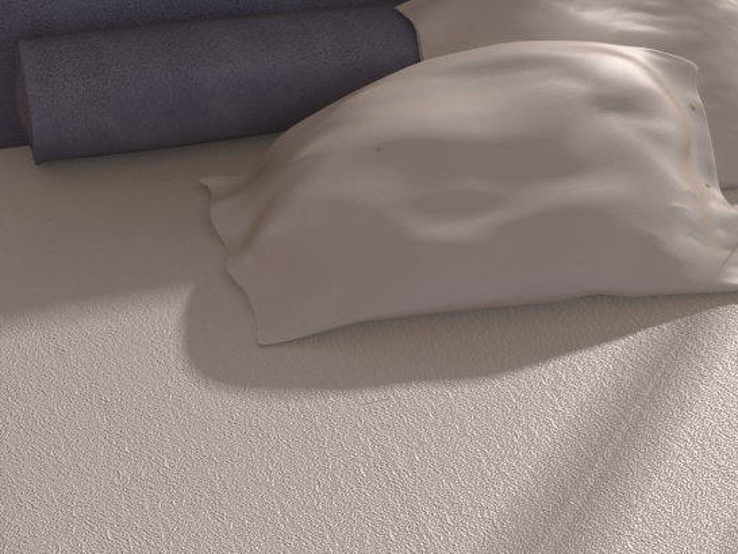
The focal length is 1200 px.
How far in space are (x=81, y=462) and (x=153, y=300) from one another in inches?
11.8

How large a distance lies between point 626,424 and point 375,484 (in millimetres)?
351

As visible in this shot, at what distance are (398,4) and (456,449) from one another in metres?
0.88

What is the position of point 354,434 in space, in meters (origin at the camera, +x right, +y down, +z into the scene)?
(-0.02, 0.20, 1.53)

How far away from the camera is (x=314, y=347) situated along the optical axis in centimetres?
165

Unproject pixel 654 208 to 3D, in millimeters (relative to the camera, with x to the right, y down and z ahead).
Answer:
(429, -102, 1768)

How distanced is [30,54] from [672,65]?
1021 millimetres

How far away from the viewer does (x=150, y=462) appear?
1.48 metres

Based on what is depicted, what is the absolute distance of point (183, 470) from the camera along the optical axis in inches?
57.9

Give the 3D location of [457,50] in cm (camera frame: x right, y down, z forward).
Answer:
(15, -38, 199)

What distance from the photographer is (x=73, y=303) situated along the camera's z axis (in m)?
1.69

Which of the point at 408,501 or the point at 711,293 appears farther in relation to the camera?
the point at 711,293

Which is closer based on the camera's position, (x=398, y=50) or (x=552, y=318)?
(x=552, y=318)

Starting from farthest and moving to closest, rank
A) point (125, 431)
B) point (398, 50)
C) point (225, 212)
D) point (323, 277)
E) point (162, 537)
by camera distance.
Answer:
point (398, 50), point (225, 212), point (323, 277), point (125, 431), point (162, 537)

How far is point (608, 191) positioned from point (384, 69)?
1.50 ft

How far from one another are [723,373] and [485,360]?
338 millimetres

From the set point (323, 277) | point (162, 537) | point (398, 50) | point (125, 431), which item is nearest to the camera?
point (162, 537)

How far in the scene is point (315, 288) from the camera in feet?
5.52

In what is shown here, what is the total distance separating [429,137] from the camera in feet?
5.71

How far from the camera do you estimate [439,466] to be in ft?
4.91

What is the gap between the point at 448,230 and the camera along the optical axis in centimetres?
169

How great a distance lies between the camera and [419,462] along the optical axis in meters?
1.50
